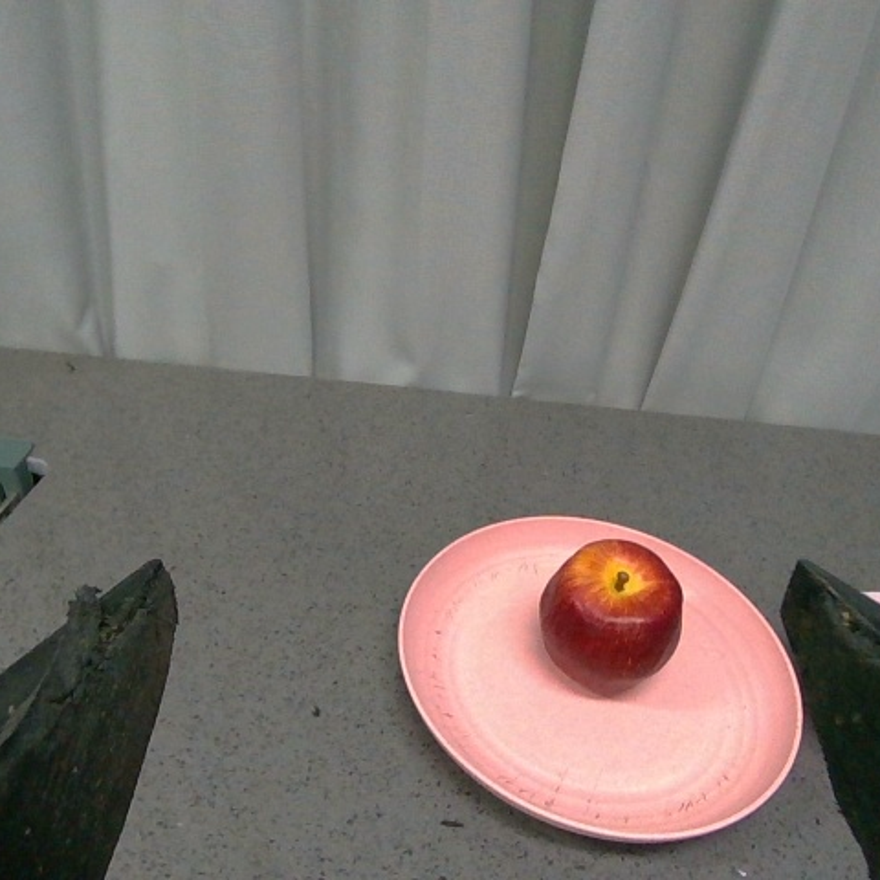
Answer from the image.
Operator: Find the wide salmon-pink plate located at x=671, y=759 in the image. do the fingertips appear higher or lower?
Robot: higher
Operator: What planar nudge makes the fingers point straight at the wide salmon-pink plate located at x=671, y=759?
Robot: right: 13.4cm, then down: 27.3cm
